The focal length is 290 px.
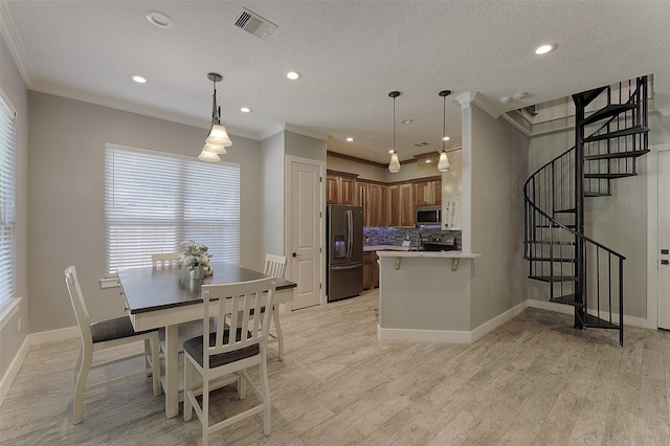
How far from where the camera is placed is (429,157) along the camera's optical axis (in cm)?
618

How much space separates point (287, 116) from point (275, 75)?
3.74ft

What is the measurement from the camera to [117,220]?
3.75 m

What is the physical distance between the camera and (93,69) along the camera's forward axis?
2918 millimetres

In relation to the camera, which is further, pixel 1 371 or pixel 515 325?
pixel 515 325

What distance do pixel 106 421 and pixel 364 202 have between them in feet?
17.5

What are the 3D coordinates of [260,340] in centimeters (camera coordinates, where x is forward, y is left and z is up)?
(199, 51, -80)

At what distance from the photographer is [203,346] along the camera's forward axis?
6.07ft

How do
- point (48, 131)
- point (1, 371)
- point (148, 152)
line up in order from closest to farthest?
point (1, 371) → point (48, 131) → point (148, 152)

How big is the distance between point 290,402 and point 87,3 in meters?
3.22

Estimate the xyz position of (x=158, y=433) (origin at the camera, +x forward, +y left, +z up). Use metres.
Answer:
(1.93, 1.16, -1.38)

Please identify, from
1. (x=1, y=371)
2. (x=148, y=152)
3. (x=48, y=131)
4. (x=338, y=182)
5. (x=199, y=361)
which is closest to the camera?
(x=199, y=361)

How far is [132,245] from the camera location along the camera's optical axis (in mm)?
3850

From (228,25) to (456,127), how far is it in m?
3.53

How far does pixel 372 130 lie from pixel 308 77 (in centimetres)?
190

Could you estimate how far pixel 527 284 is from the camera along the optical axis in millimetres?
4859

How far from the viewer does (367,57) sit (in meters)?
2.67

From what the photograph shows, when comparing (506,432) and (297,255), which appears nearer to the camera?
(506,432)

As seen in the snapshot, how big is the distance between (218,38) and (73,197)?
2647mm

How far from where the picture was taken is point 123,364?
2.88 m

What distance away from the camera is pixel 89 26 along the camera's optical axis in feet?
7.47

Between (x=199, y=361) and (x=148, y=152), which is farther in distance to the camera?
(x=148, y=152)

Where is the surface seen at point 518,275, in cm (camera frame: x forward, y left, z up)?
(458, -285, -82)
